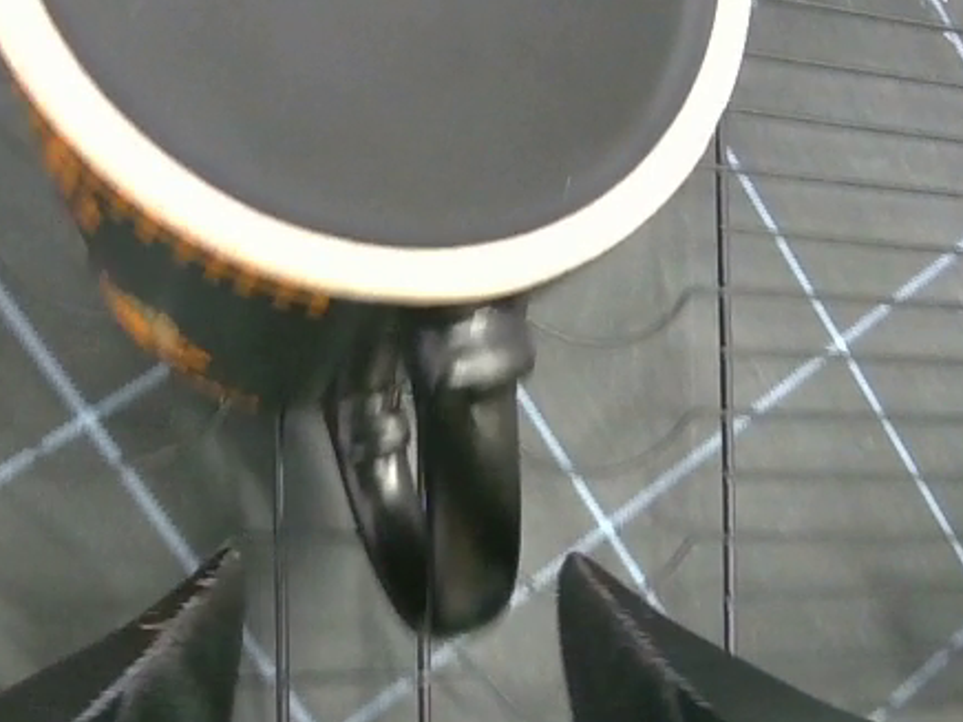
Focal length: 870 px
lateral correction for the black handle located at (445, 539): 0.7 cm right
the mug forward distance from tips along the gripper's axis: 1.8 cm
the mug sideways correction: 0.8 cm left
